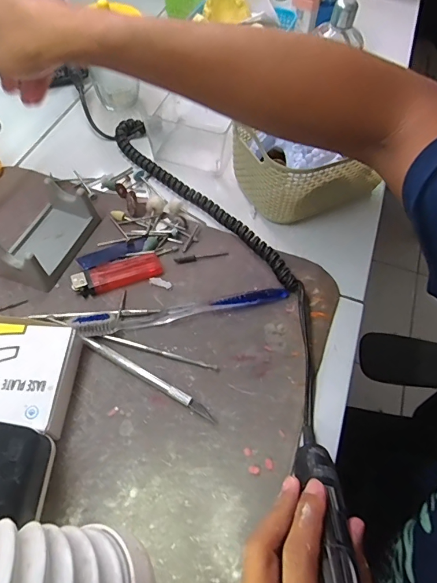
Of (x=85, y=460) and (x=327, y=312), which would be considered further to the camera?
(x=327, y=312)

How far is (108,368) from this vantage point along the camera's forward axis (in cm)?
33.3

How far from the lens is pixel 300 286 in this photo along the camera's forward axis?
1.214 ft

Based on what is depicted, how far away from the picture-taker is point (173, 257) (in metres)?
0.393

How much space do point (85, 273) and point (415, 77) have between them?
29.8 cm

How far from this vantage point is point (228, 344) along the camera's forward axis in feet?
1.144

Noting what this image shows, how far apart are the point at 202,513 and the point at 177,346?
127mm

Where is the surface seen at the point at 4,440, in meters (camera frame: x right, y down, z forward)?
(-0.127, 0.088, 0.242)

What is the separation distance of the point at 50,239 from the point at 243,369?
22.4 cm

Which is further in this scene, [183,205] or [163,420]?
[183,205]

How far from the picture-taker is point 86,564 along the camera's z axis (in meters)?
0.161

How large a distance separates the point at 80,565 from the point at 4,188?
1.284 feet

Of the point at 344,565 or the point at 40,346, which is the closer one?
the point at 344,565

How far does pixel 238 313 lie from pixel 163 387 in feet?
0.308

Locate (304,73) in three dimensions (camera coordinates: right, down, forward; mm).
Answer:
(58, -147, 275)

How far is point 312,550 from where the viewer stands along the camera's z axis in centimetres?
21.0

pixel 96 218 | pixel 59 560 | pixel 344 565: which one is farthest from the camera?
pixel 96 218

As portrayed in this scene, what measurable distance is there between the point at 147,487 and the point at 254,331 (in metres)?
0.149

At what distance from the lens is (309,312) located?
37.1 cm

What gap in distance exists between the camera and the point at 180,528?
10.81 inches

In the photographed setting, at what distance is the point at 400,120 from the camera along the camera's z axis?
0.889 ft

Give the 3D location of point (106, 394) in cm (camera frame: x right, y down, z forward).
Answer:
(-8.8, 8.1, 32.1)

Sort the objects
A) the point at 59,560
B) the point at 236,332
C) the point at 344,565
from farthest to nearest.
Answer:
the point at 236,332 → the point at 344,565 → the point at 59,560
